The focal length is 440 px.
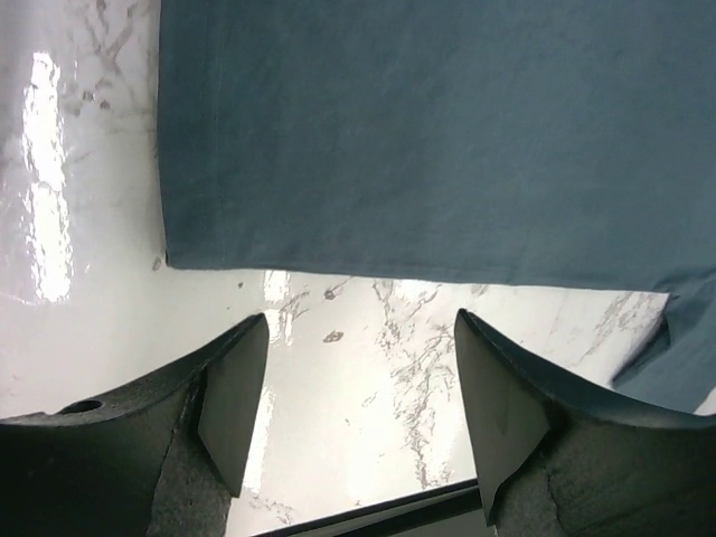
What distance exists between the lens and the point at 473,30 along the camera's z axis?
19.4cm

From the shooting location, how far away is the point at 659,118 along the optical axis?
26.8cm

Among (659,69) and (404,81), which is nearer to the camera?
(404,81)

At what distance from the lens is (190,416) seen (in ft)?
0.281

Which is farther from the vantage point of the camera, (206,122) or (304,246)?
(304,246)

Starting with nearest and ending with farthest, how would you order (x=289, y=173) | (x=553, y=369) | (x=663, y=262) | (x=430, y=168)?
(x=553, y=369), (x=289, y=173), (x=430, y=168), (x=663, y=262)

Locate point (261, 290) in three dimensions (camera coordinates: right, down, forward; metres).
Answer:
(-0.047, 0.009, 0.201)

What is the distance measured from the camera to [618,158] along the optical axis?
26.6cm

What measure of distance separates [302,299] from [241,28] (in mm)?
116

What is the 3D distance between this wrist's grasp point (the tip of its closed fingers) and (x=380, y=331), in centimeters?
9.4

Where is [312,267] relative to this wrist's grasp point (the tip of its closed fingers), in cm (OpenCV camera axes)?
(-2.3, -2.0, 5.8)

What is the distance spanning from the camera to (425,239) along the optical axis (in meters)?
0.228

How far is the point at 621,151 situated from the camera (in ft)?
0.869

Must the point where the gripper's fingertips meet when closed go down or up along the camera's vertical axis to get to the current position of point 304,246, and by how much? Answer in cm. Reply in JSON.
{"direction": "up", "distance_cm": 3.0}

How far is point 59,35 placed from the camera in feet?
0.447

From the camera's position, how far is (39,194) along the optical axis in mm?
151

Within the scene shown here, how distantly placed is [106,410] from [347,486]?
242 millimetres

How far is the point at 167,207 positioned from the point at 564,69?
0.203 meters

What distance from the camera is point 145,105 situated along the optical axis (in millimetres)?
154

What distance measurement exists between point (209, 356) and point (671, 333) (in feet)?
1.362

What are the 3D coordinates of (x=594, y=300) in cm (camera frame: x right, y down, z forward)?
(16.7, 2.2, 31.5)

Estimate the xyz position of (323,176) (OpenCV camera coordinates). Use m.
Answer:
(-0.018, -0.041, 0.192)

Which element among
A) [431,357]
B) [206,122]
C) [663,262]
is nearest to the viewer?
[206,122]

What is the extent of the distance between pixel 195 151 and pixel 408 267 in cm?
11.8

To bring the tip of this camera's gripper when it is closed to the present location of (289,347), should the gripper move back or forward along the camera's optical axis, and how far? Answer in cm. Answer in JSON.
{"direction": "forward", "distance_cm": 7.0}
